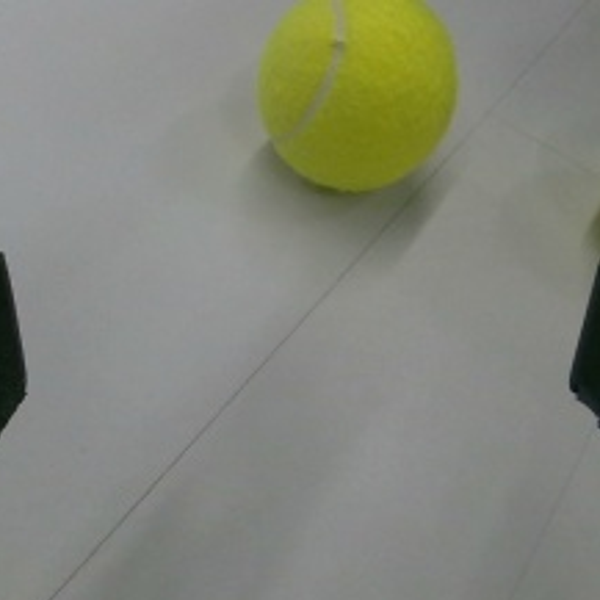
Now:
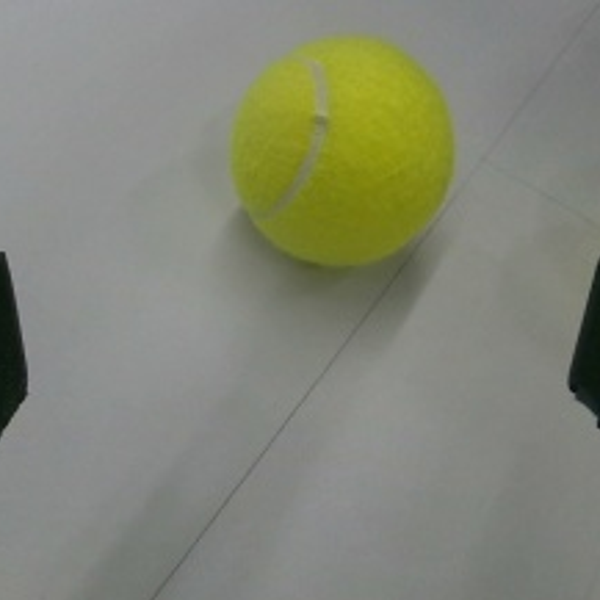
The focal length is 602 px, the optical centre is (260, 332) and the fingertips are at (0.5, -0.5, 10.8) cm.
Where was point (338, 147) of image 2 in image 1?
[353, 67]
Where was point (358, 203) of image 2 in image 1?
[369, 119]
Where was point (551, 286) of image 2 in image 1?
[548, 222]
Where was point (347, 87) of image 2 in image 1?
[361, 16]
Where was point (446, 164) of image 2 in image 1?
[449, 91]
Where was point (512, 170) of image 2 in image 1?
[515, 122]
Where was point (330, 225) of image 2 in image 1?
[345, 141]
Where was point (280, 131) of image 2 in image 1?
[302, 56]
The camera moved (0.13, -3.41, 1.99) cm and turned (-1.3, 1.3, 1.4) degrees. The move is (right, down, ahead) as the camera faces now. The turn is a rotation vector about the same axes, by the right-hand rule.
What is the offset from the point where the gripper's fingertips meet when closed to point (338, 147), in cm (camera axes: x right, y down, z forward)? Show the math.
Same point in image 1: (353, 67)
Lens distortion: small
With the camera's turn undone = (353, 67) rotated by (1.3, -1.3, -1.4) degrees = (333, 49)
Parallax in y = 49 - 147 = -98 px
Pixels from centre = 49 - 332 = -283 px
Depth = (focal length * move down - pixels from centre * move ahead) / parallax = (602 * (-3.41) - (-283) * 1.99) / (-98) = (-2052.82 - (-563.17)) / (-98) = -1489.65 / (-98) = 15.2 cm
Right of the camera = (x - centre x) * depth / focal length = (338 - 260) * 15.2 / 602 = 2.0 cm
Down from the camera = (y - centre y) * depth / focal length = (147 - 332) * 15.2 / 602 = -4.7 cm
From the fingertips = (right, down, depth) - fingertips = (2.0, -4.7, 15.2) - (0.5, -0.5, 10.8) = (1.5, -4.2, 4.4) cm
Would closing now pinch that exact spot? no
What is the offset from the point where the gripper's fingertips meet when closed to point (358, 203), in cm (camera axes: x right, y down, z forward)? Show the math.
Same point in image 1: (369, 119)
Lens distortion: small
With the camera's turn undone = (369, 119) rotated by (1.3, -1.3, -1.4) degrees = (350, 102)
Parallax in y = 102 - 203 = -101 px
Pixels from centre = 102 - 332 = -230 px
Depth = (focal length * move down - pixels from centre * move ahead) / parallax = (602 * (-3.41) - (-230) * 1.99) / (-101) = (-2052.82 - (-457.7)) / (-101) = -1595.12 / (-101) = 15.8 cm
Right of the camera = (x - centre x) * depth / focal length = (358 - 260) * 15.8 / 602 = 2.6 cm
Down from the camera = (y - centre y) * depth / focal length = (203 - 332) * 15.8 / 602 = -3.4 cm
From the fingertips = (right, down, depth) - fingertips = (2.6, -3.4, 15.8) - (0.5, -0.5, 10.8) = (2.1, -2.9, 5.0) cm
Would closing now pinch that exact spot? no
